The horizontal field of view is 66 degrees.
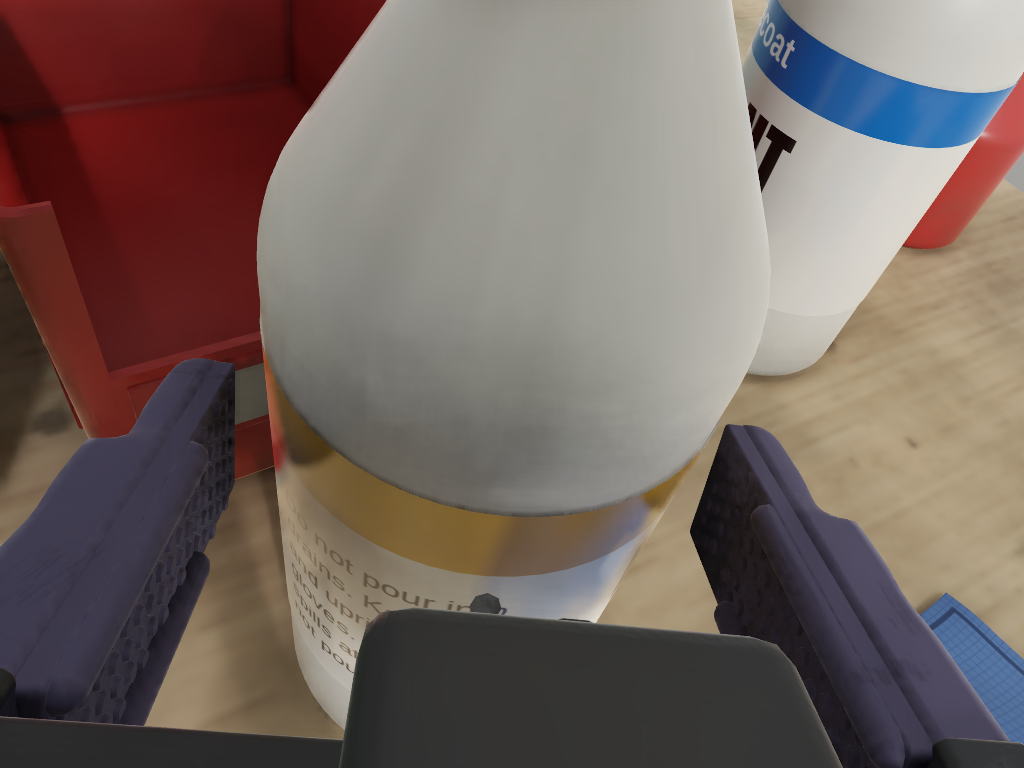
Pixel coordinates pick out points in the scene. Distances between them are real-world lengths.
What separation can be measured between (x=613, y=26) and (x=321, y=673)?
0.17 m

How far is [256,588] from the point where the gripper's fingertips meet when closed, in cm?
12.3

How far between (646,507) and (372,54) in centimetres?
7.9

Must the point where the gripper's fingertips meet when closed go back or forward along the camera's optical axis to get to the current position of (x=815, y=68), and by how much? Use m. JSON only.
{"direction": "forward", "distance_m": 0.089}

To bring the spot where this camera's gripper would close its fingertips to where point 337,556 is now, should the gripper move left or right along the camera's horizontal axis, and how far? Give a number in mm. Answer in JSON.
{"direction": "left", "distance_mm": 25}

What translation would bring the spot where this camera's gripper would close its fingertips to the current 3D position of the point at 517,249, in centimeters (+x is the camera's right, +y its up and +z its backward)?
(0.7, 3.0, 6.5)

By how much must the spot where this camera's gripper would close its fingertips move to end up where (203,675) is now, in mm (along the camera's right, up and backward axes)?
(-82, -69, -67)

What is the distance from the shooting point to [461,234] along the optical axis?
93 millimetres

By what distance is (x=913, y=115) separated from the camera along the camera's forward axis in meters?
0.24

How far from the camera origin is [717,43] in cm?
9.2

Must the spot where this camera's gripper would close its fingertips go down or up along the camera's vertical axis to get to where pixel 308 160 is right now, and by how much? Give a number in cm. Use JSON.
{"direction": "up", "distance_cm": 4.4}

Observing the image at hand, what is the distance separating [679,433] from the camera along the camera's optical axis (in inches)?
4.40

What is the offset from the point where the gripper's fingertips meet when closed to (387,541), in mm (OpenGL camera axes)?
(-14, -12, 30)

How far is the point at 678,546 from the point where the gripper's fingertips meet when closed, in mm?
145

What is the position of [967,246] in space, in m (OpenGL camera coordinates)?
(0.254, 0.077, -0.437)

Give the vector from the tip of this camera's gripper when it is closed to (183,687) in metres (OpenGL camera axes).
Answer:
(-0.086, -0.072, -0.064)

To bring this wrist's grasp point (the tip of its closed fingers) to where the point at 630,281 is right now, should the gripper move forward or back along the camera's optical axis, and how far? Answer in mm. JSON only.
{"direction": "back", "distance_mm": 62}

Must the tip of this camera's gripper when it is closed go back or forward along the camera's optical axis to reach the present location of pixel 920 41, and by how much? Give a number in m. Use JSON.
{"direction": "forward", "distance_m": 0.069}

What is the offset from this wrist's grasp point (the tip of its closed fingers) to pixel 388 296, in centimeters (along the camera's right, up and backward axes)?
(-0.9, 2.5, 6.0)

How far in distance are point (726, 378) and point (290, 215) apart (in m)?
0.07
